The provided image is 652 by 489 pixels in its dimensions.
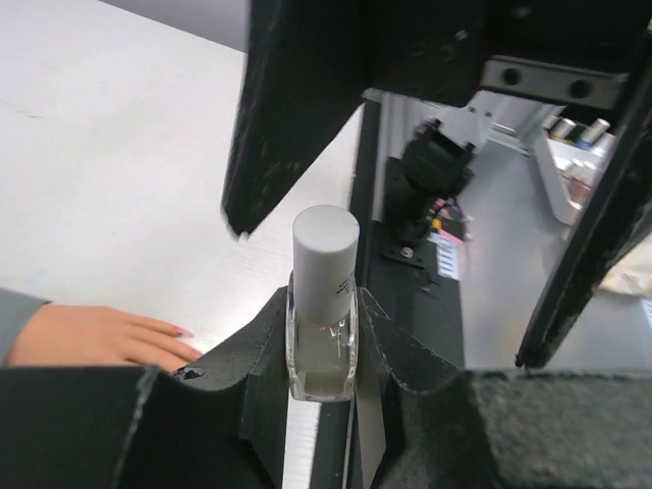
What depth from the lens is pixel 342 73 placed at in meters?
0.128

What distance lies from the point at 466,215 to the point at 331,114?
535 millimetres

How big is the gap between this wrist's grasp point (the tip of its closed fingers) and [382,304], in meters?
0.347

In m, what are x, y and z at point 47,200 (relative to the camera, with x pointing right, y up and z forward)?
(-0.307, 0.055, 0.432)

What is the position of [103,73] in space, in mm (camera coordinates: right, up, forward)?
(-316, 249, 556)

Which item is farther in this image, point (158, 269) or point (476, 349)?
point (476, 349)

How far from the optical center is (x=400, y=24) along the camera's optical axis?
0.403 ft

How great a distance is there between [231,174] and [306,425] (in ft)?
1.128

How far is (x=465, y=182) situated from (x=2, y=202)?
20.17 inches

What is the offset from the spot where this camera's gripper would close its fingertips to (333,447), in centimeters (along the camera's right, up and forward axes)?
(0.7, -17.5, 23.8)

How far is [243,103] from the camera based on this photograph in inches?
4.02

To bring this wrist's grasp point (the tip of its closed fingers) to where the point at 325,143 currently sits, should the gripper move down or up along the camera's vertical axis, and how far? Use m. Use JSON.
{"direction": "up", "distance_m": 0.053}

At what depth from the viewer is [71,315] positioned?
346 mm

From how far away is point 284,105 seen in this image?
10.7 centimetres

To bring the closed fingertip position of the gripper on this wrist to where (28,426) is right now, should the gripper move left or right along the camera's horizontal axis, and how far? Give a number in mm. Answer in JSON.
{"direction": "left", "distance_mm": 22}

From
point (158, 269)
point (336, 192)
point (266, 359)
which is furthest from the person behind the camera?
point (336, 192)

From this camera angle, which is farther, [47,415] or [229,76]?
[229,76]

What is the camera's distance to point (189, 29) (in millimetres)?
690

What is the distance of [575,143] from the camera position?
77.2cm

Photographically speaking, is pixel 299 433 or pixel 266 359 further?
pixel 299 433

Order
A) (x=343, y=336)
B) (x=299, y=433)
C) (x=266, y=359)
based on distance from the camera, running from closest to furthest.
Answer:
1. (x=266, y=359)
2. (x=343, y=336)
3. (x=299, y=433)

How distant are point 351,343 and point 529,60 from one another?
0.101 meters

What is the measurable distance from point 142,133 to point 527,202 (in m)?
0.616

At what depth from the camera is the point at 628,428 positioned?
0.031 metres

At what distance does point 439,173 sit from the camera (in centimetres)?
46.4

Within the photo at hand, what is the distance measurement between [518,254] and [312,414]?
1.329 ft

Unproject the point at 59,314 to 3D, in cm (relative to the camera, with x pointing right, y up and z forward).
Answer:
(-23.2, -5.5, 34.2)
